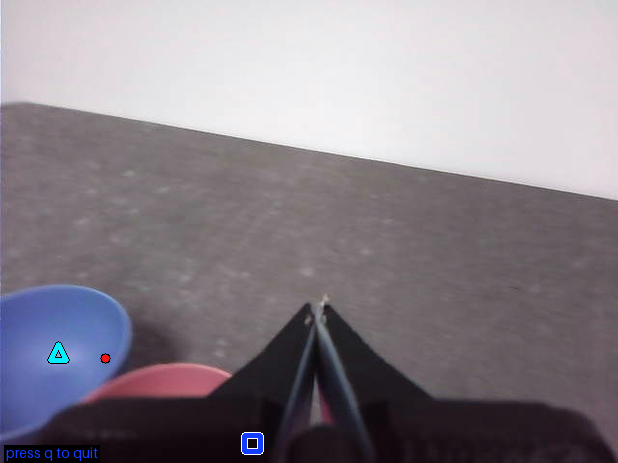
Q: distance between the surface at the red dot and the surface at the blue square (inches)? 15.3 inches.
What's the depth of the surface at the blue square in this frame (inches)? 2.1 inches.
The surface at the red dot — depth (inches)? 15.2 inches.
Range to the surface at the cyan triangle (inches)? 15.7 inches.
